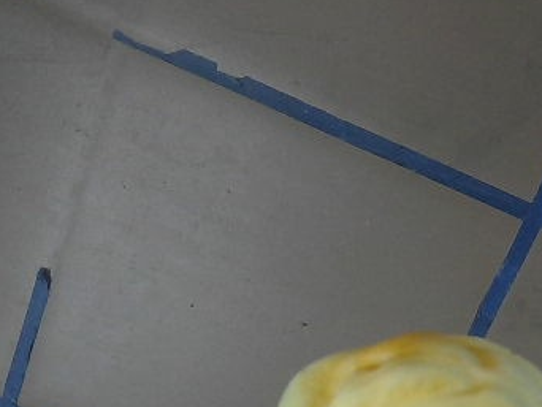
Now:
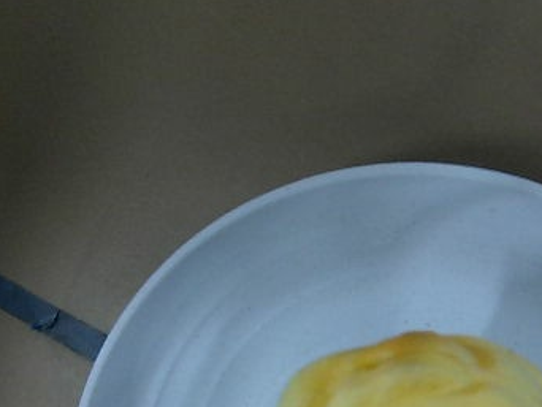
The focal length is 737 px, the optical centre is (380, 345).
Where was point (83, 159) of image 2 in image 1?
out of view
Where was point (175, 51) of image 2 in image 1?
out of view
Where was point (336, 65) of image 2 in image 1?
out of view
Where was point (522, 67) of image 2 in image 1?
out of view
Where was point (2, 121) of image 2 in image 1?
out of view
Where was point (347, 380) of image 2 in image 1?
moved
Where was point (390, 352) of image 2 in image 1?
moved
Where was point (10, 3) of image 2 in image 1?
out of view
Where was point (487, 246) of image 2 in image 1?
out of view
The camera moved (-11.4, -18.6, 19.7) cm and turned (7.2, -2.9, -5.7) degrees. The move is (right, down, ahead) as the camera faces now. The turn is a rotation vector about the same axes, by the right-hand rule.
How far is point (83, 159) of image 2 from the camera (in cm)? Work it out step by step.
Match in image 1: out of view, so can't triangulate
Estimated depth ≈ 23.2 cm
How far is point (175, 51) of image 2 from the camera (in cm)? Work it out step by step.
Match in image 1: out of view, so can't triangulate
Estimated depth ≈ 22.3 cm
